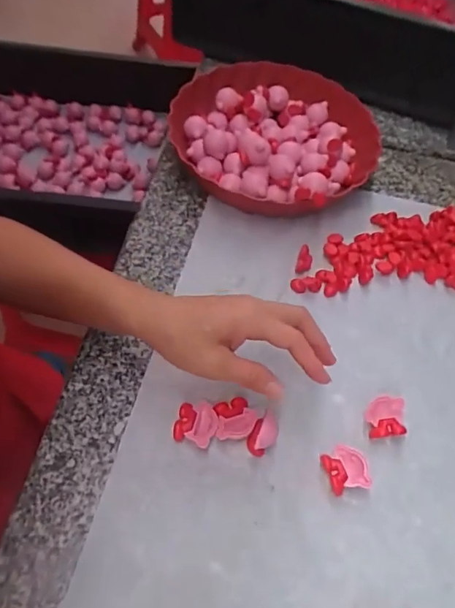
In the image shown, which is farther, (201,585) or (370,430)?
(370,430)

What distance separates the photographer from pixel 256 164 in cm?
53.0

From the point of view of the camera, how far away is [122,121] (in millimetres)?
960

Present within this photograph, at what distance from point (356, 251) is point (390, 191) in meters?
0.13

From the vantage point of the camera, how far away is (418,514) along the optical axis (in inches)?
14.80

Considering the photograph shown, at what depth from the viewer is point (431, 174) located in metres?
0.61

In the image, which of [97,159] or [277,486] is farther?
[97,159]

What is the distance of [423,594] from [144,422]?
0.24 metres

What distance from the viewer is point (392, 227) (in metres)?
0.53

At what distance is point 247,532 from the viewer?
360mm

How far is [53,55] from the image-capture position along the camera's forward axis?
0.99m

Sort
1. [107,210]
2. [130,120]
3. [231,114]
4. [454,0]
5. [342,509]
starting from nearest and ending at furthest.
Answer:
[342,509] → [231,114] → [107,210] → [454,0] → [130,120]

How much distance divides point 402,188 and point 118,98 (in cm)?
76.4

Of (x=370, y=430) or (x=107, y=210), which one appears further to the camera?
(x=107, y=210)

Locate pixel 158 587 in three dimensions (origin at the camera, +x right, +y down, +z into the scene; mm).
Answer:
(-48, 198, 334)

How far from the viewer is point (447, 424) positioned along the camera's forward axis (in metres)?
0.42

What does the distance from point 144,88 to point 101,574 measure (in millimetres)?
967

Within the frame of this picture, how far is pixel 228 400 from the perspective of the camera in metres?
0.40

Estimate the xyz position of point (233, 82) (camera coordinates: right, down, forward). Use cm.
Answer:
(0.7, -27.8, 58.8)

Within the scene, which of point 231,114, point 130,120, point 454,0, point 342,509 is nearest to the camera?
point 342,509

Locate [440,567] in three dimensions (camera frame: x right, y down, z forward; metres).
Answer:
(0.159, 0.196, 0.356)

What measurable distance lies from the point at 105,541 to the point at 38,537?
0.159 ft

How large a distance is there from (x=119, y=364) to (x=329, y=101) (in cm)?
43.3
